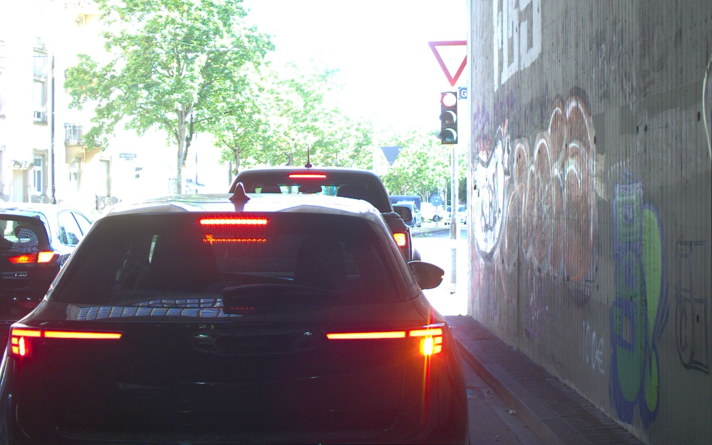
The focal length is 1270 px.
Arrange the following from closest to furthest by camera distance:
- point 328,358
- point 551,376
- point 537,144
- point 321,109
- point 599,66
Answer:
point 328,358 → point 599,66 → point 551,376 → point 537,144 → point 321,109

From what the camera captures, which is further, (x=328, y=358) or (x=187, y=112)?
(x=187, y=112)

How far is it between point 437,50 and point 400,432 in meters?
15.4

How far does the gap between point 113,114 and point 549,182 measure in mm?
50058

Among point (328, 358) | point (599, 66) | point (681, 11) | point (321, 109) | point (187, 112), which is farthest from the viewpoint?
point (321, 109)

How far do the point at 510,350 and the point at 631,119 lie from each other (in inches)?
192

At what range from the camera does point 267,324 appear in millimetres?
4381

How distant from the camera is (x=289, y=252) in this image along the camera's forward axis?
476cm

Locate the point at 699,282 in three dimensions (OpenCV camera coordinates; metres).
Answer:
(1.74, 0.32, 6.38)

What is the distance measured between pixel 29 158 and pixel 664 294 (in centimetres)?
5251

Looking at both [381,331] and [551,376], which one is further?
[551,376]

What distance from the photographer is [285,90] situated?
67.1 m

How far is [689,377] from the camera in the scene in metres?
6.58

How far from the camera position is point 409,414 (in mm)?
4307

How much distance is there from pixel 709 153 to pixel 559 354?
14.3ft

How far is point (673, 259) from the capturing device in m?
6.98

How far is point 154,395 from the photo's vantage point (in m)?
4.25

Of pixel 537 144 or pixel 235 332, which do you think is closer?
pixel 235 332

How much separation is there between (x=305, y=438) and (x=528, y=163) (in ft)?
26.2

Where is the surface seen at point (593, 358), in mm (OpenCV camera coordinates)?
(1708, 994, 9033)

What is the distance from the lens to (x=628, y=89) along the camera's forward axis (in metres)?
8.00

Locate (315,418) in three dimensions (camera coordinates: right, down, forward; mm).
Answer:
(-130, 674, 4302)

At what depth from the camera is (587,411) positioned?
344 inches
